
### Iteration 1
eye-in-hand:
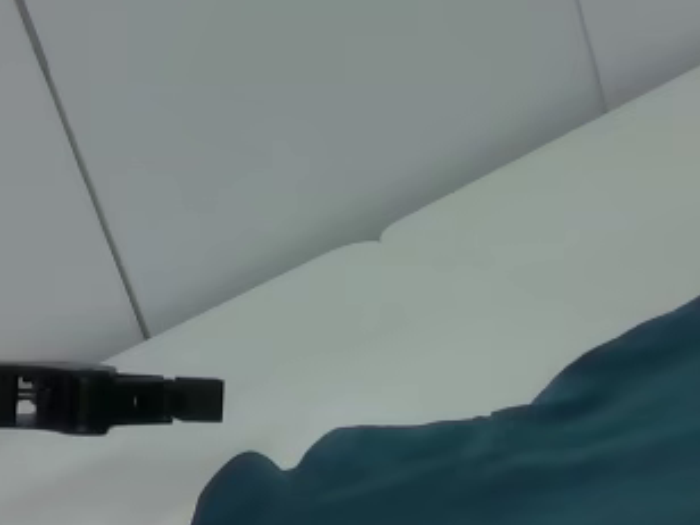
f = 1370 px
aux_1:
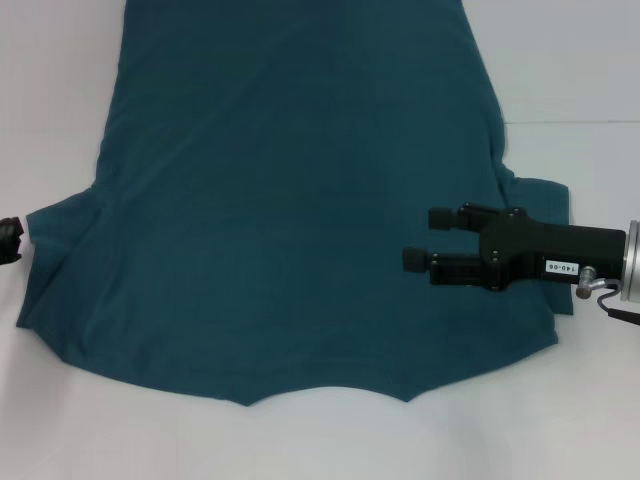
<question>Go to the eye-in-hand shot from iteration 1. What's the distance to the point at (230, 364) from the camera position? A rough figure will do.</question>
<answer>32 inches</answer>

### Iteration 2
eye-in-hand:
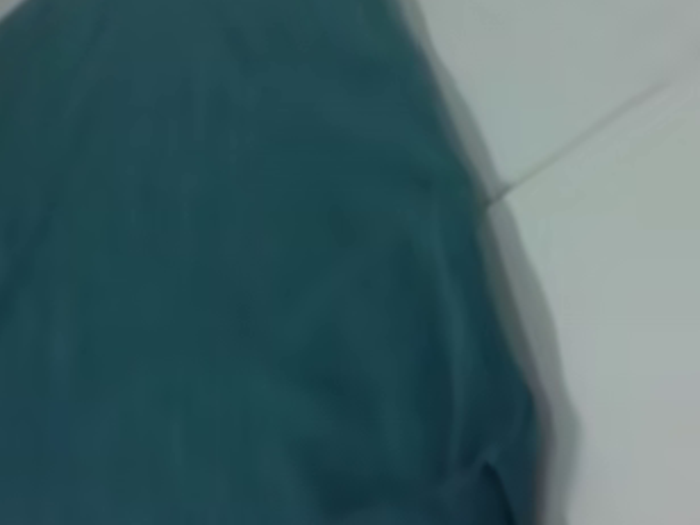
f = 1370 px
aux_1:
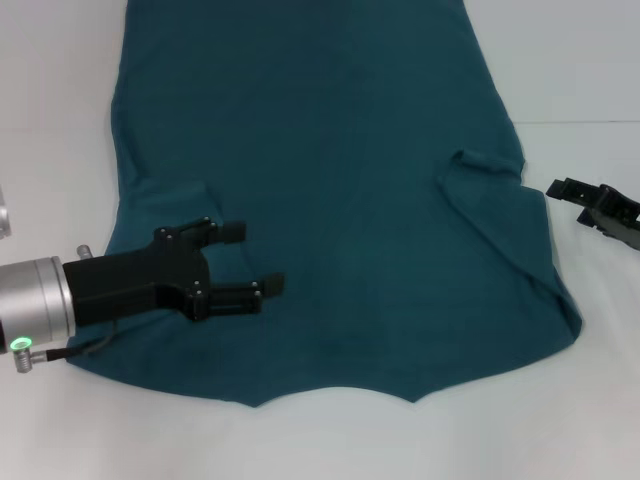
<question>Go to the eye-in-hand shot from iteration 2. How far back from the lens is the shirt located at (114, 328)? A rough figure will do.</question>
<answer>17 inches</answer>

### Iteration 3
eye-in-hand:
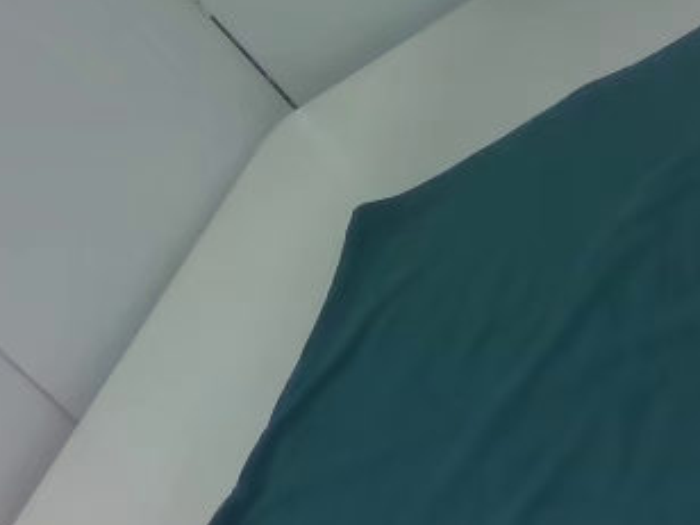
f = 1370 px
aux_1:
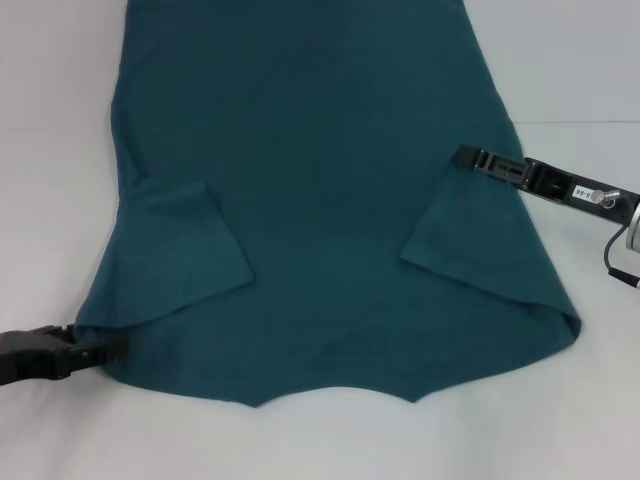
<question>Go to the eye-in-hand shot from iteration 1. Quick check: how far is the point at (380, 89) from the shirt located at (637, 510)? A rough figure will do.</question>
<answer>19 inches</answer>
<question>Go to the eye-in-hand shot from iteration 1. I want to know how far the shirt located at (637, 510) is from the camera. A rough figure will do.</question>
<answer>21 inches</answer>
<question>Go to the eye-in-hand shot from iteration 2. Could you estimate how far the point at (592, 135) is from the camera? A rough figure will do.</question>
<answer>13 inches</answer>
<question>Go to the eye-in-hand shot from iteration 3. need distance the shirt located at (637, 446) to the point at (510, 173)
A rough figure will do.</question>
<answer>11 inches</answer>
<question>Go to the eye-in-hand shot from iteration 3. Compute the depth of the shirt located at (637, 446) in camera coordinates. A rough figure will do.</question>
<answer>20 inches</answer>
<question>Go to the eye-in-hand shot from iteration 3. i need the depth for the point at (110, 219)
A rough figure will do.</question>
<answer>44 inches</answer>
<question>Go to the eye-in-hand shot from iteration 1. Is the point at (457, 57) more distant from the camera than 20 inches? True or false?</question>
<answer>true</answer>
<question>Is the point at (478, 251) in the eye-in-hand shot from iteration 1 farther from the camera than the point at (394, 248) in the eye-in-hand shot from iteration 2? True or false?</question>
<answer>true</answer>
